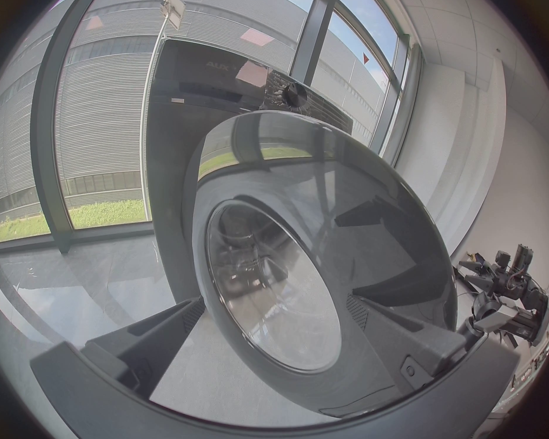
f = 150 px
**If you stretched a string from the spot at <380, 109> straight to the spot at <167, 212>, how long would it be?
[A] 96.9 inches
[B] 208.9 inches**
A

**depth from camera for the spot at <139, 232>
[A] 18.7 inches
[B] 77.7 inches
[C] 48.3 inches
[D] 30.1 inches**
D

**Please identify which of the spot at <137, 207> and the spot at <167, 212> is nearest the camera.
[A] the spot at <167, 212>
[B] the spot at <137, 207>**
A

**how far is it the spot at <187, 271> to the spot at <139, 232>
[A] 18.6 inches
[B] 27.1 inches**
B

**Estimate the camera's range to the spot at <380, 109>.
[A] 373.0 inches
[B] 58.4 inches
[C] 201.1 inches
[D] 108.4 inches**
B

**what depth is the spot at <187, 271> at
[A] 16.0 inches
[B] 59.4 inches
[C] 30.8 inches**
A

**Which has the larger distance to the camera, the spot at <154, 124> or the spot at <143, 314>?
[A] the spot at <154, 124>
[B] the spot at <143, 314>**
B

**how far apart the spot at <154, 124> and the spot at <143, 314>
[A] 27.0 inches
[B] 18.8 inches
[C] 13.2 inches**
A

